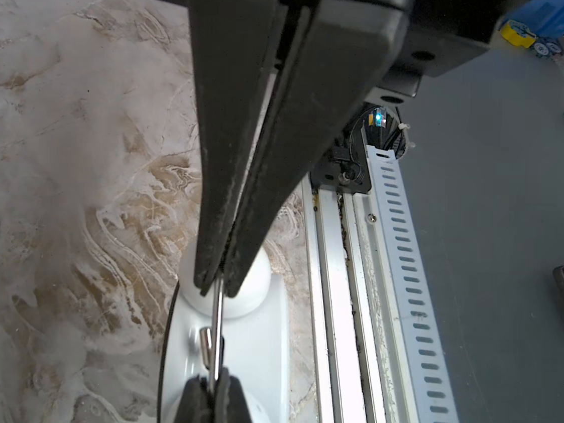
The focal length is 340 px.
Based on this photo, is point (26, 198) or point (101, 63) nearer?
point (26, 198)

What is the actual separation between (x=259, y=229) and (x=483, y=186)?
48.1 cm

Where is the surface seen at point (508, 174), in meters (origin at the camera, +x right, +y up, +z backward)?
(0.300, 0.049, -0.534)

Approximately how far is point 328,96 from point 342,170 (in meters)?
0.338

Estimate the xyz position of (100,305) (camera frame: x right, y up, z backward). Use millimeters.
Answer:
(-152, -74, -261)

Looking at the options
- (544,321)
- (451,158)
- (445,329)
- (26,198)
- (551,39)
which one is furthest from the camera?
(551,39)

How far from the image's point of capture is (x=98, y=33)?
15.20 inches

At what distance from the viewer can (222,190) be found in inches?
3.56

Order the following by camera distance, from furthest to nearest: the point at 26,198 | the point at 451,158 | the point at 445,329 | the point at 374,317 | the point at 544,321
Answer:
the point at 451,158
the point at 544,321
the point at 445,329
the point at 374,317
the point at 26,198

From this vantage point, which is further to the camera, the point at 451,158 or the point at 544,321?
the point at 451,158

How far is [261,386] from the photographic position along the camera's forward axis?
12.5 cm

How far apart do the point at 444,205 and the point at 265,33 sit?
1.430ft

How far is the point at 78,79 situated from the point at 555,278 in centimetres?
59.0

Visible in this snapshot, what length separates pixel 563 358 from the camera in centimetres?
41.5

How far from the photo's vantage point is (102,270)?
0.273m

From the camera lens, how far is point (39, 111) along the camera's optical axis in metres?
0.312

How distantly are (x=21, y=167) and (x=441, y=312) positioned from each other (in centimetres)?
44.0

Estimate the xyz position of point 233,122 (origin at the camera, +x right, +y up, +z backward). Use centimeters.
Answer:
(-1.2, 2.0, -8.2)

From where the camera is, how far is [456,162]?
0.508 meters

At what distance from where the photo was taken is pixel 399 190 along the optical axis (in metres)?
0.445

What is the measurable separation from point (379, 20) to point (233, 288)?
0.084 m

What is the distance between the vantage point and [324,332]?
33.0cm

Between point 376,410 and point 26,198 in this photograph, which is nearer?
point 26,198
